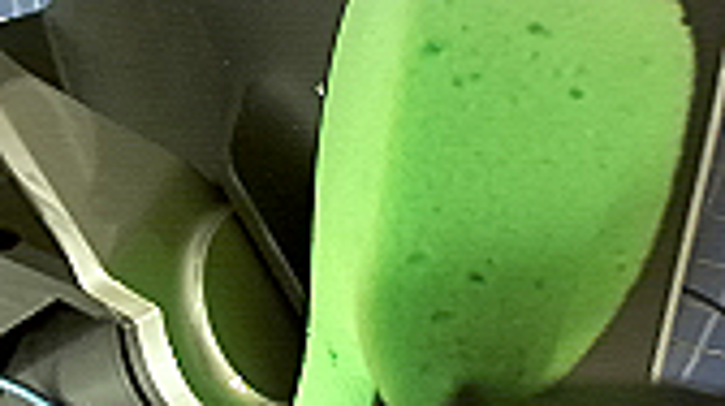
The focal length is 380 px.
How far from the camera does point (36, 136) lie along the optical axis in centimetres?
15.0

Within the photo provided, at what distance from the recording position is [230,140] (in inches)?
7.31

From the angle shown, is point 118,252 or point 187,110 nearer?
point 118,252

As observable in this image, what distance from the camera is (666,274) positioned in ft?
0.491

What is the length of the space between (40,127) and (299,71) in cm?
11.9

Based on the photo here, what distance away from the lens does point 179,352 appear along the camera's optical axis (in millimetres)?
143

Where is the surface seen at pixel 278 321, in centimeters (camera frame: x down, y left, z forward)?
(5.4, 3.5, 17.7)

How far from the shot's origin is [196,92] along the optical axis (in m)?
0.263

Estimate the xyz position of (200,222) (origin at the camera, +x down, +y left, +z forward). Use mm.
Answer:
(7, 70, 173)

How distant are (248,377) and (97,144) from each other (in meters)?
0.119

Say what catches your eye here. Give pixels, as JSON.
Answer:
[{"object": "green sponge", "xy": [507, 196]}]

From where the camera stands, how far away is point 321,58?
19.9 cm

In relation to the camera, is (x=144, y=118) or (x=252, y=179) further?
(x=144, y=118)

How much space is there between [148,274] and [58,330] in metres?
0.092

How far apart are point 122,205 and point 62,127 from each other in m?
0.044

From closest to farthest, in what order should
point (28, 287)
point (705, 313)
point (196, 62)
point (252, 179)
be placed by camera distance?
point (28, 287)
point (252, 179)
point (196, 62)
point (705, 313)

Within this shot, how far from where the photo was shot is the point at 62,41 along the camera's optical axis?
0.337 metres

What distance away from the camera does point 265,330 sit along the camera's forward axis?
0.170 metres
